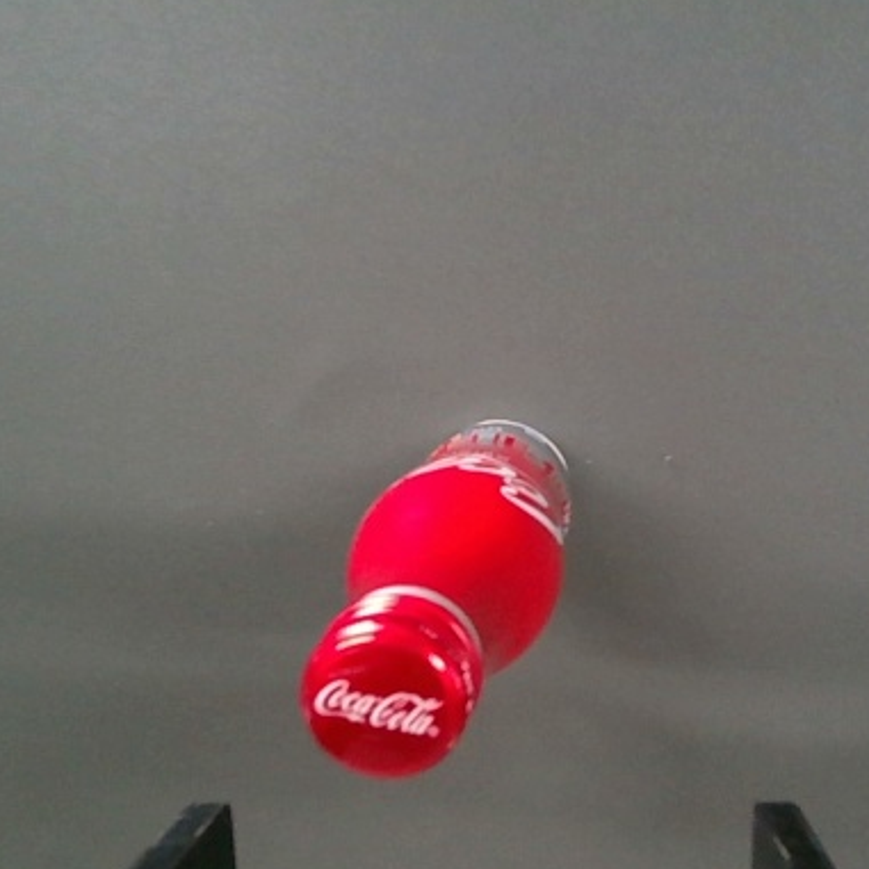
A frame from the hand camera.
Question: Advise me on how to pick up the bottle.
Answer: Grip it gently around the body.

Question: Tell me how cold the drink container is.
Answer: Can't tell from a photo.

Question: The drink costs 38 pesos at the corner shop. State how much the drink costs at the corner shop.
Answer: The drink costs 38 pesos.

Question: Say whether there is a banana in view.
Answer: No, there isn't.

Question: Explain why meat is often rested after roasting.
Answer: Resting lets the juices settle back into the meat so that fewer run out when it is cut.

Question: How far would the fingers have to move in a straight line to touch the coke bottle located at <441, 619>? I need it in m. Format: JSON
Answer: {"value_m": 0.037}

